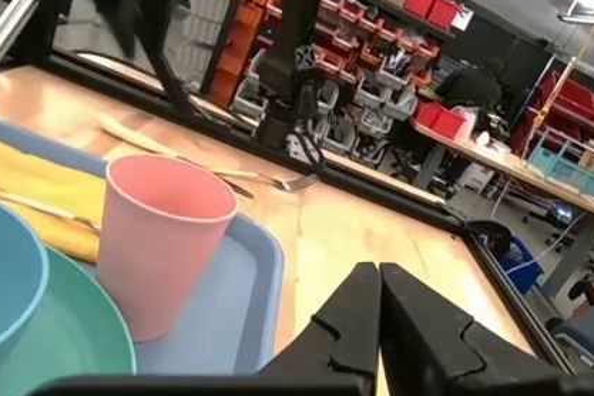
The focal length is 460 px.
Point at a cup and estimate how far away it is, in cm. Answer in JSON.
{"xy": [174, 249], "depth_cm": 26.5}
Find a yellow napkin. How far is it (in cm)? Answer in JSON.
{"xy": [24, 175], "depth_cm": 39.5}
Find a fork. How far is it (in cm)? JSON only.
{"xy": [291, 185], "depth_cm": 66.0}
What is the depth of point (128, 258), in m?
0.268
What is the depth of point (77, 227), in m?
0.361
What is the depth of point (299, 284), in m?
0.460
